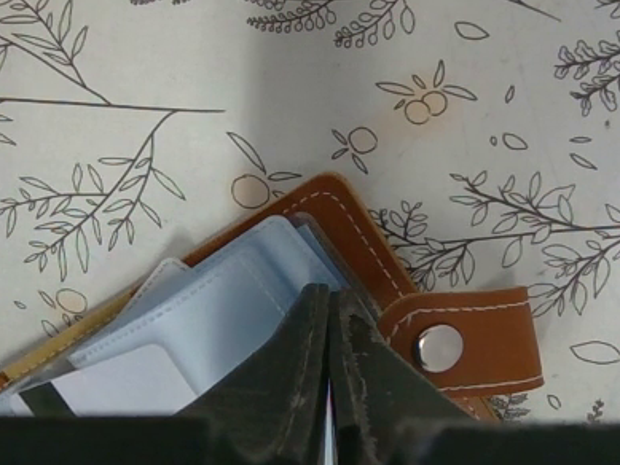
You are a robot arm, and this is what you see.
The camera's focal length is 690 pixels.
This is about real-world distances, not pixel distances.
1. Between the spot at pixel (596,370) and the spot at pixel (549,249), how far is it? Reply in plain English.
1.2in or so.
2. Between the spot at pixel (40,195) and the spot at pixel (156,265), how far is it? Reply in plain English.
1.3in or so.
3. Between the spot at pixel (317,185) and the spot at pixel (311,246), how far is it? Reply in plain English.
0.5in or so.
4. Estimate the camera's range to the spot at pixel (317,185). Reply in plain English.
Approximately 5.8in.
5. Depth of the spot at pixel (311,246) from the viewer? Reply in plain English.
Depth: 5.8in.
6. Is the spot at pixel (596,370) nearer than 4in to the camera or not? True or false?
false
7. distance camera the spot at pixel (549,249)
Reply in plain English.
About 5.6in from the camera.
8. What's the camera depth reading for the spot at pixel (156,265)? Reply in plain English.
6.4in or so.
